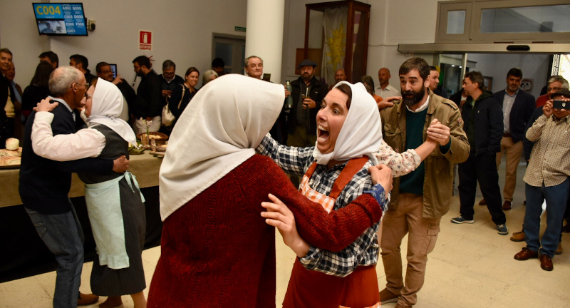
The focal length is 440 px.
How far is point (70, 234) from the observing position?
2713 mm

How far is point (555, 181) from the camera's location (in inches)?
166

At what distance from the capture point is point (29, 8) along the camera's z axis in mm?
6844

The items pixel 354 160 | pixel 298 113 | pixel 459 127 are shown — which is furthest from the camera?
pixel 298 113

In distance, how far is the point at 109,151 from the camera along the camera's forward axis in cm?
275

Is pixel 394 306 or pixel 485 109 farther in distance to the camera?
pixel 485 109

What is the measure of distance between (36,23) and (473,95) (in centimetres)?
652

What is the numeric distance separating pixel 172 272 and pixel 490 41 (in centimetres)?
775

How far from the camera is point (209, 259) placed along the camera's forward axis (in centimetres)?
138

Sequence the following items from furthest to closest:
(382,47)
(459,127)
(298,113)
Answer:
(382,47)
(298,113)
(459,127)

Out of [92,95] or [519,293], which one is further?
[519,293]

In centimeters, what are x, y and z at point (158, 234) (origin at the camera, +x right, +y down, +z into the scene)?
(-126, 80, 442)

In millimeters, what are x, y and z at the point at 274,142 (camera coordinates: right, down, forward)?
(-50, -54, 2150)

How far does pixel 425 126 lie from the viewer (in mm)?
2963

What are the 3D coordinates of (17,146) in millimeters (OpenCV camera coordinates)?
(-2272, -64, 3760)

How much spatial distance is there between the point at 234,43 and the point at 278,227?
347 inches

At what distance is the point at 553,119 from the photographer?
4277 mm

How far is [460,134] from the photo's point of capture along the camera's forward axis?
289 cm

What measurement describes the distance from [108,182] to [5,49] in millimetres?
3799

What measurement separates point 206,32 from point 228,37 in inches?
23.6

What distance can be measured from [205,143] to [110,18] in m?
7.19

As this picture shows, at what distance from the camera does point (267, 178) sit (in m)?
1.34

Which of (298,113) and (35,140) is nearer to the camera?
(35,140)
